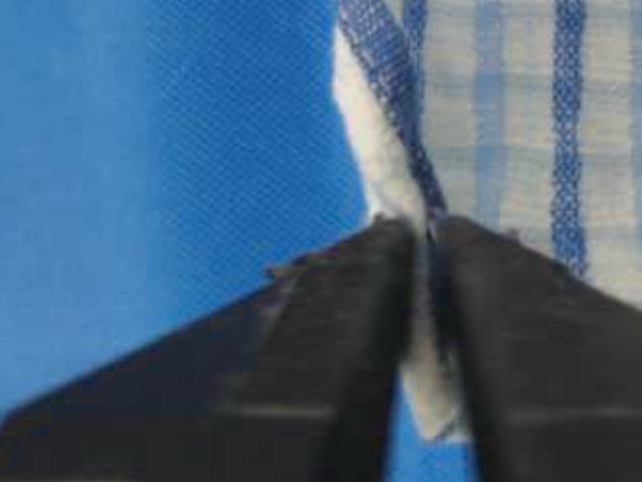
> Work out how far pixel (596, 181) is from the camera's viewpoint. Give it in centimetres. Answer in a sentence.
From the viewpoint of this photo, pixel (596, 181) is 19.9cm away.
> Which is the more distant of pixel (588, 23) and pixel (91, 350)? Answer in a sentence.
As for pixel (588, 23) and pixel (91, 350), the farther away is pixel (91, 350).
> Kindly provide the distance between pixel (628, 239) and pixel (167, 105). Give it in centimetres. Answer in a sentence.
Measured in 3D, the distance from pixel (628, 239) to pixel (167, 105) is 8.2cm.
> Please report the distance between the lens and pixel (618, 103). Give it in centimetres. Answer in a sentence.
The camera depth at pixel (618, 103) is 19.8cm.
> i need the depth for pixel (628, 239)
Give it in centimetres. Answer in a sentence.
The distance from the camera to pixel (628, 239) is 19.8cm.
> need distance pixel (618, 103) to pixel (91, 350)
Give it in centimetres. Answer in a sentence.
In the real scene, pixel (618, 103) and pixel (91, 350) are separated by 9.9cm, point to point.
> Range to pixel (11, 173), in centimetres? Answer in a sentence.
The picture puts pixel (11, 173) at a depth of 23.2cm.
